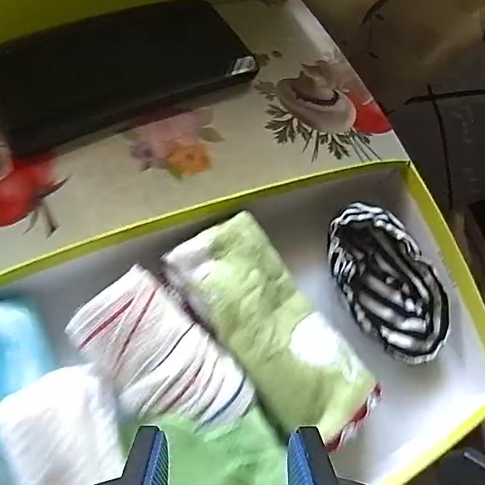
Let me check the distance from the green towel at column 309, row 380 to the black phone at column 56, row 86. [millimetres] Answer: ~201mm
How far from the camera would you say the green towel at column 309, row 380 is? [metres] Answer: ~0.21m
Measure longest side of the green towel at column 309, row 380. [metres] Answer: ~0.11m
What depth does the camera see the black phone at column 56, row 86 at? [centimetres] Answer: ~24cm
